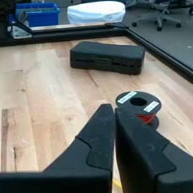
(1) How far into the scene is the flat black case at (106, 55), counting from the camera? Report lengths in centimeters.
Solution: I'd say 56.1cm.
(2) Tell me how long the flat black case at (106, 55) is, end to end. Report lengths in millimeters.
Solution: Looks like 161mm.
